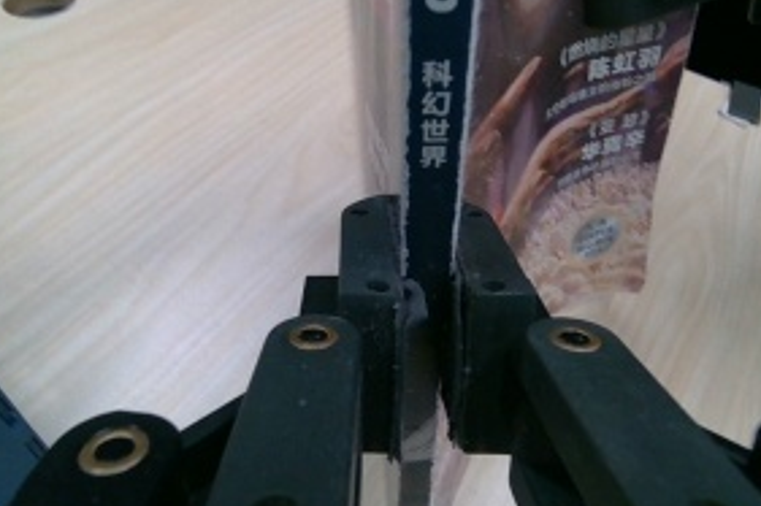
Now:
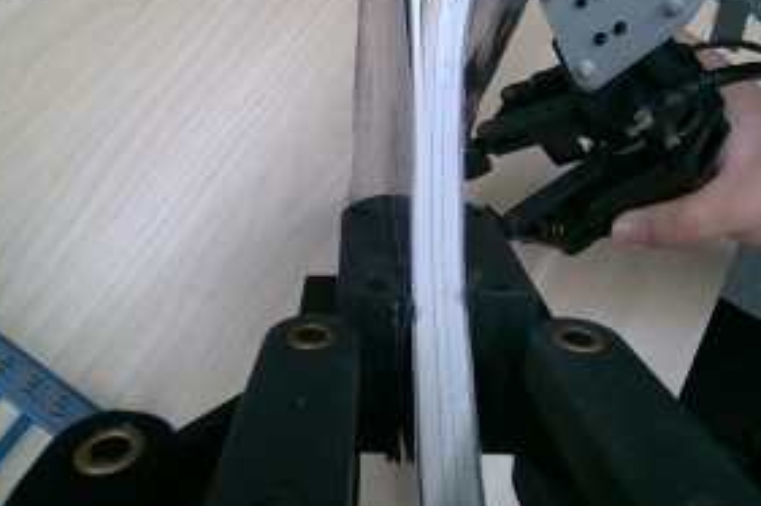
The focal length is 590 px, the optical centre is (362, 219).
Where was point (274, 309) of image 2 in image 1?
[254, 313]
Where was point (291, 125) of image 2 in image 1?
[295, 143]
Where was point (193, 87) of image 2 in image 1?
[196, 104]
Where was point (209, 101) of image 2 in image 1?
[211, 116]
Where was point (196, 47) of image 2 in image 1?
[205, 74]
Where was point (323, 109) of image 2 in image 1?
[331, 133]
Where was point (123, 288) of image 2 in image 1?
[72, 275]
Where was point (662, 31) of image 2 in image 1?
moved
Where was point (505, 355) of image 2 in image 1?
on the gripper
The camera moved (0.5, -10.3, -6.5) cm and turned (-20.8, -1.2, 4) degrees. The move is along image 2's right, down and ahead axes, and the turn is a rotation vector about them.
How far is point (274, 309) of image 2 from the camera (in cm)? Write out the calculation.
In image 1: (254, 313)
Lens distortion: small
Without the rotation = (254, 313) rotated by (20.8, 1.2, -4) degrees = (265, 104)
Disparity in y = 104 - 309 = -205 px
Pixels from centre = 104 - 219 = -115 px
Depth = (focal length * move down - pixels from centre * move ahead) / disparity = (590 * (-10.3) - (-115) * (-6.5)) / (-205) = (-6077 - 747.5) / (-205) = -6824.5 / (-205) = 33.3 cm
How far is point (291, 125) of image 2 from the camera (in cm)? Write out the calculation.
In image 1: (295, 143)
Lens distortion: small
Without the rotation = (295, 143) rotated by (20.8, 1.2, -4) degrees = (286, -90)
Disparity in y = -90 - 125 = -215 px
Pixels from centre = -90 - 219 = -309 px
Depth = (focal length * move down - pixels from centre * move ahead) / disparity = (590 * (-10.3) - (-309) * (-6.5)) / (-215) = (-6077 - 2008.5) / (-215) = -8085.5 / (-215) = 37.6 cm
